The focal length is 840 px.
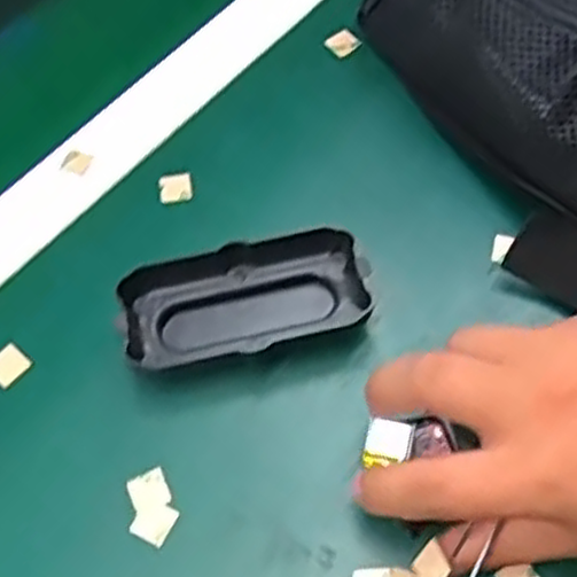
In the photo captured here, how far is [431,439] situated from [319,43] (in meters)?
0.24

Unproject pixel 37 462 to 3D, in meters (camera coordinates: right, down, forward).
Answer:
(-0.109, 0.076, 0.372)

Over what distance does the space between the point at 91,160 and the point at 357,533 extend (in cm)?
23.5

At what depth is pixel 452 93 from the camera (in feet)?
1.38

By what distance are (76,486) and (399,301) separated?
0.17 meters

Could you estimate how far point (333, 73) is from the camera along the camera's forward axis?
18.61 inches

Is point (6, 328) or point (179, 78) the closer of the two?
point (6, 328)

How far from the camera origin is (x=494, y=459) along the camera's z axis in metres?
0.29

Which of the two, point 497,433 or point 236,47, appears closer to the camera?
point 497,433

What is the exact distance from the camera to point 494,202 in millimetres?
419

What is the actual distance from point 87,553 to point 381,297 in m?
0.17

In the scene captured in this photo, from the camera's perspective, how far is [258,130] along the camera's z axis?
45.8 centimetres

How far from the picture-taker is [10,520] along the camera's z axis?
0.36 metres

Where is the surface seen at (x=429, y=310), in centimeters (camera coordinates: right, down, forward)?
(6.8, 1.0, 40.2)

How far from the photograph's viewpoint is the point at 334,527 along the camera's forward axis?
1.156ft

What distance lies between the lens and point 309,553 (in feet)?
1.14

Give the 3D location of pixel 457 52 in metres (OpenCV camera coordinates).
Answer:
(0.083, -0.116, 0.407)

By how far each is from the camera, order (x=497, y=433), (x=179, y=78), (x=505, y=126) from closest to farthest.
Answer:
(x=497, y=433)
(x=505, y=126)
(x=179, y=78)

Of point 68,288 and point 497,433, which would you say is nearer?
point 497,433

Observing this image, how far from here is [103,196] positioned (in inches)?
17.12

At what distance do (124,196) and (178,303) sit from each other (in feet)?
0.24

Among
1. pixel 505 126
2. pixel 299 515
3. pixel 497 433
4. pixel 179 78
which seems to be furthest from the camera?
pixel 179 78

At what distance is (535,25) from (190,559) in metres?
0.28
